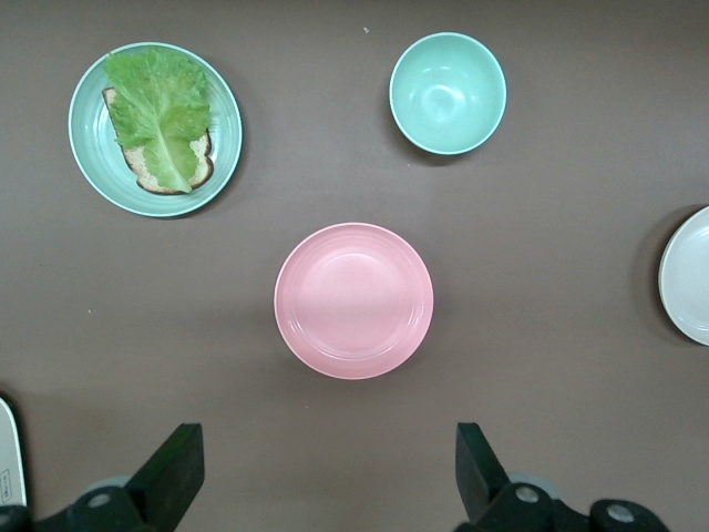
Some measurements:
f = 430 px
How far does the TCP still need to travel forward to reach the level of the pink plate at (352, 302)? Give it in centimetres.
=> Ignoring sideways offset, the pink plate at (352, 302) is ahead of the fingertips along the approach axis by 39.3 centimetres.
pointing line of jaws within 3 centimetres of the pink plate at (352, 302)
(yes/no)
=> yes
